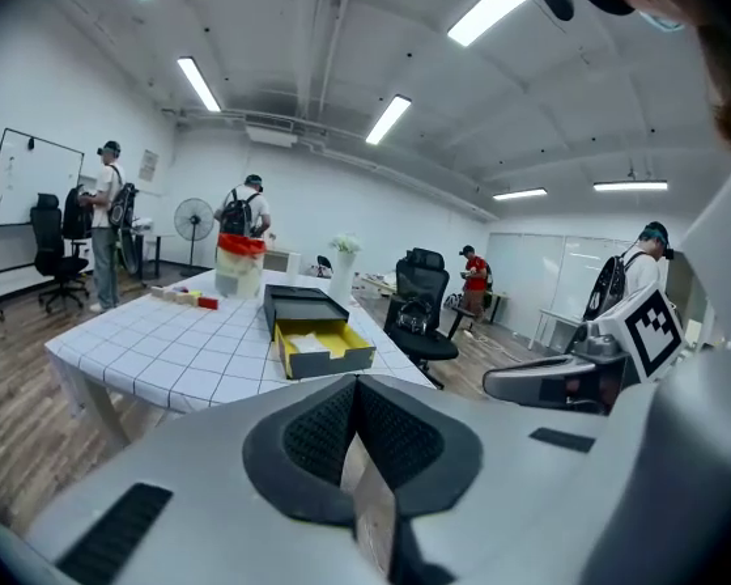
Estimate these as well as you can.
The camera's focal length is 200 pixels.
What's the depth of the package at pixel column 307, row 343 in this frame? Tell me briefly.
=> That's 0.46 m.
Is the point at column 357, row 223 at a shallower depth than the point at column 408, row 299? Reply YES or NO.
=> NO
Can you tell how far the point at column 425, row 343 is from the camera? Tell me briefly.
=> Close to 1.44 m.
